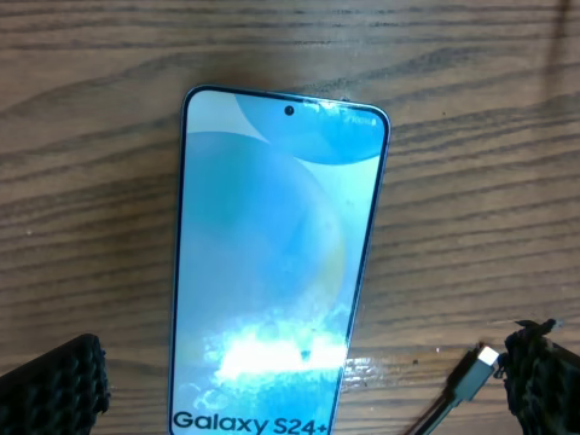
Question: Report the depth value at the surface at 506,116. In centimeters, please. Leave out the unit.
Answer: 15.3

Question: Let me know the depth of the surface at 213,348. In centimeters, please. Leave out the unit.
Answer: 16.6

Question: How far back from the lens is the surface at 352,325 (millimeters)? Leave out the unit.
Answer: 166

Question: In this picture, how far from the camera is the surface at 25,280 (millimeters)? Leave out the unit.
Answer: 162

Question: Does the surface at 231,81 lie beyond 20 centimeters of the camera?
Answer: No.

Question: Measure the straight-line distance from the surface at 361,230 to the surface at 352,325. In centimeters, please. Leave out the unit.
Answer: 4.2

